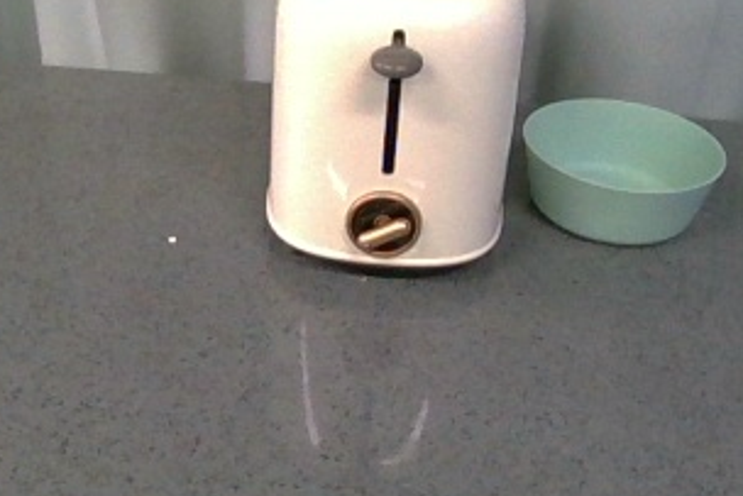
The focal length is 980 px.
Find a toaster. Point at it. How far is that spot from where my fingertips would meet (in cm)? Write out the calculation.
Where the fingertips would meet: at (360, 428), depth ≈ 10.2 cm
Toaster: at (399, 57), depth ≈ 44.6 cm
Ahead = object depth − fingertip depth = 44.6 − 10.2 = 34.4 cm
Right of the fingertips ≈ 4.8 cm
Down from the fingertips ≈ -9.7 cm
Total distance = √(ahead² + right² + down²) = √(34.4² + 4.8² + (-9.7)²) = 36.1 cm
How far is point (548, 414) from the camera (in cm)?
45.5
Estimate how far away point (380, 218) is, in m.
0.510
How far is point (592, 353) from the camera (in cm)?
49.3
